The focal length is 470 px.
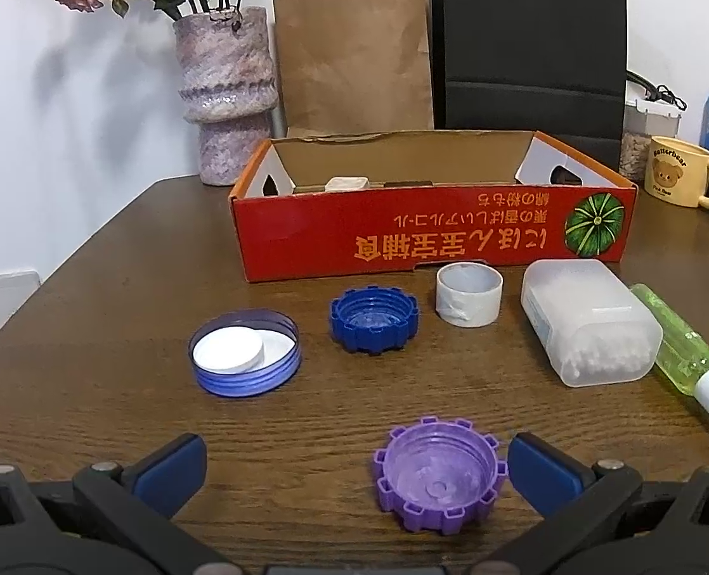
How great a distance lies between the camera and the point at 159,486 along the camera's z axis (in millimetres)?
104

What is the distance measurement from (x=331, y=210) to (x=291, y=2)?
42.6 centimetres

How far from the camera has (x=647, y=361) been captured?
0.240 meters

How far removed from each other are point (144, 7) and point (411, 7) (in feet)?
1.376

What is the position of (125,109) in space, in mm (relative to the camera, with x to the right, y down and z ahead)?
(-385, -306, 693)

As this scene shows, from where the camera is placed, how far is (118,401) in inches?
10.26

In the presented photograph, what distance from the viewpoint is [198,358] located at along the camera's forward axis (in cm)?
26.2

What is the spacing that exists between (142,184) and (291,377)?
24.97 inches

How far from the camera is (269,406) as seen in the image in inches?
9.99

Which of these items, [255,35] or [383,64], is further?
[383,64]

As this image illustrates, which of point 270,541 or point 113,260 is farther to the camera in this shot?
point 113,260

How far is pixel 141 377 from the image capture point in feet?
0.921

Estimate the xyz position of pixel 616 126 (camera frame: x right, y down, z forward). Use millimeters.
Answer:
(368, -234, 569)

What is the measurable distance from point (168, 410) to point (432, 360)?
0.161m

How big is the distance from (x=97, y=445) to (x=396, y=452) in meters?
0.167

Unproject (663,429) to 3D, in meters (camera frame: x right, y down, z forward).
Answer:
(0.171, 0.075, 0.212)

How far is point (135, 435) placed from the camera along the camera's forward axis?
23.5cm

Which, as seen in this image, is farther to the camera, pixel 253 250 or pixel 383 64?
pixel 383 64

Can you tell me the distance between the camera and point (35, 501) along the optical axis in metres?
0.067

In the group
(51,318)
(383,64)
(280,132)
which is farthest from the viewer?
(280,132)

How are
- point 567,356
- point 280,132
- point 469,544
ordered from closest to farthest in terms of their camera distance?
1. point 469,544
2. point 567,356
3. point 280,132

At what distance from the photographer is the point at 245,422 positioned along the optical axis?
243mm

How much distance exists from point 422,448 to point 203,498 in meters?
0.106
